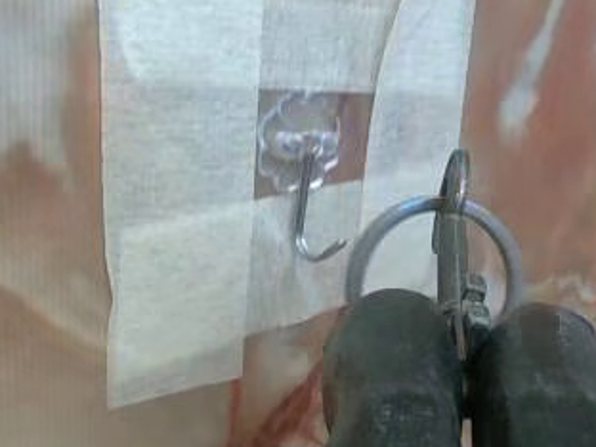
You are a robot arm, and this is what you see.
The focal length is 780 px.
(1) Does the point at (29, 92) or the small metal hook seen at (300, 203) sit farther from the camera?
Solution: The small metal hook seen at (300, 203) sits farther back.
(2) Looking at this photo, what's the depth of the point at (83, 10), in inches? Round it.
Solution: Roughly 5 in.
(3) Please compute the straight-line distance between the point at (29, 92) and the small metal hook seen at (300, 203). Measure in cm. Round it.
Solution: Roughly 6 cm in a straight line.
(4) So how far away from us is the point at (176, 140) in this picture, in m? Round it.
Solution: 0.15 m or so.
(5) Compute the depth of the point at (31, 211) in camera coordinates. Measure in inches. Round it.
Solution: Around 5 in.
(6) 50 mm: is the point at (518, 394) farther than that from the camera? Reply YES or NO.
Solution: YES.
